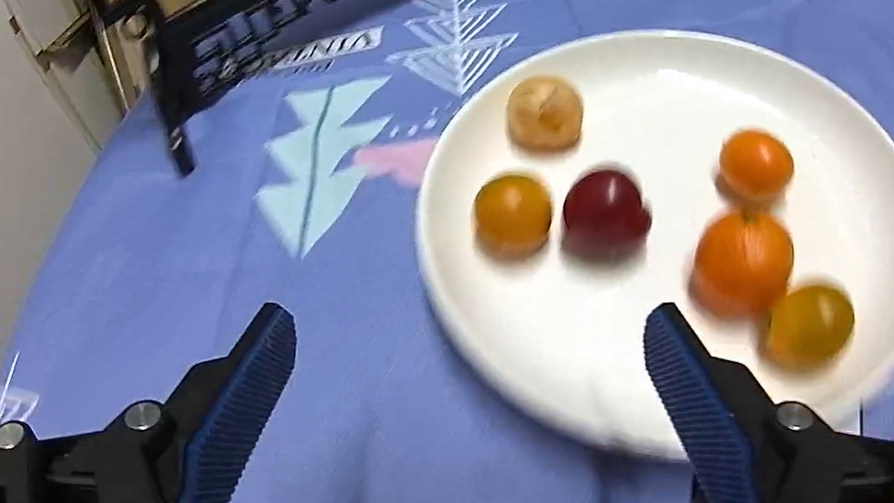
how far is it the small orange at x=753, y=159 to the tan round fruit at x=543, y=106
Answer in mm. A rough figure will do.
112
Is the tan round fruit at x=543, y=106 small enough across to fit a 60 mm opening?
yes
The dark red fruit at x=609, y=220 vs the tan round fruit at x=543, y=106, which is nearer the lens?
dark red fruit
